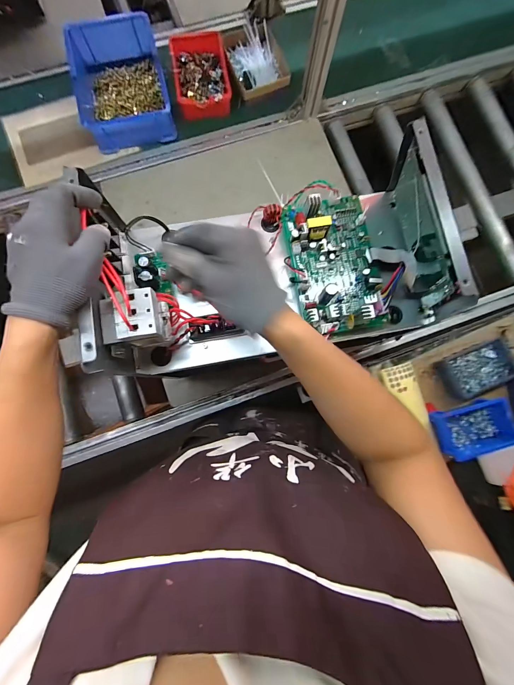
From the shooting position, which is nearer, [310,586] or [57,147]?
[310,586]

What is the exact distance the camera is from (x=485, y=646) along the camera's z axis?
0.482ft

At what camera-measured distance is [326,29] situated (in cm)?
56.5

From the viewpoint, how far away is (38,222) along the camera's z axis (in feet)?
0.814

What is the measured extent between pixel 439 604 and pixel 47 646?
0.225 m

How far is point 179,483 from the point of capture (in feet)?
0.779

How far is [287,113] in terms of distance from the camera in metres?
0.749

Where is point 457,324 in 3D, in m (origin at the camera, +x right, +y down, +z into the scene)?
(0.487, -0.043, 0.686)

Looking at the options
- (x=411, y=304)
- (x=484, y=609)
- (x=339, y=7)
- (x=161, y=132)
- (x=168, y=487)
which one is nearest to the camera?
(x=484, y=609)

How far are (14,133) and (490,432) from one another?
1349mm

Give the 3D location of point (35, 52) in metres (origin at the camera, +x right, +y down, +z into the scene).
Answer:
(-0.652, -0.853, 0.831)

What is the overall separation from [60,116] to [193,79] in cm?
36.7

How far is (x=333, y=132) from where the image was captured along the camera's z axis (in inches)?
30.76

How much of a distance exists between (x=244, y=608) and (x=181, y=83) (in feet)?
3.250

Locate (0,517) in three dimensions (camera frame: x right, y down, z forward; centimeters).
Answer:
(-21.8, 14.9, 24.0)

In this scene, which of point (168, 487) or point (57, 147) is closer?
point (168, 487)

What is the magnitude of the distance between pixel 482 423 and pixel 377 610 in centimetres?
61.9

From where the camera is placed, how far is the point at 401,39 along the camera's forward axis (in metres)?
0.798

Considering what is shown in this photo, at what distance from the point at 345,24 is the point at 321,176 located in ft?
1.532

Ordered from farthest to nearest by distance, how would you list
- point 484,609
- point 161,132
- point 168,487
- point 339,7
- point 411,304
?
point 161,132 > point 339,7 > point 411,304 > point 168,487 > point 484,609

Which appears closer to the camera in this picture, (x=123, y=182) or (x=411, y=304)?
(x=411, y=304)

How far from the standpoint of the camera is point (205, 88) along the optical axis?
0.725 metres

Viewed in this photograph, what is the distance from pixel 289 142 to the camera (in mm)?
745
